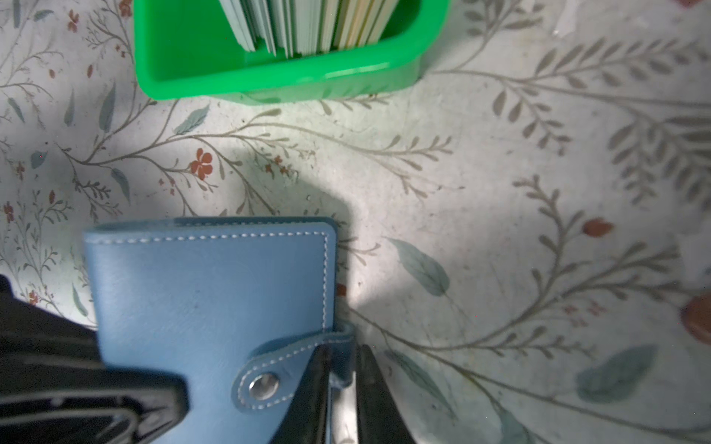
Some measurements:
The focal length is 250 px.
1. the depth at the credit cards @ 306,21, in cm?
about 7.4 cm
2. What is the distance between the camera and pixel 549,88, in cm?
about 7.7 cm
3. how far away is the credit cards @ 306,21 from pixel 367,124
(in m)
about 0.036 m
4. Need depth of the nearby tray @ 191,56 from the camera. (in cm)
about 8.7 cm
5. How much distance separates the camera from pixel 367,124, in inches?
about 3.8 in
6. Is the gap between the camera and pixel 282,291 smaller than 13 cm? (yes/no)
yes
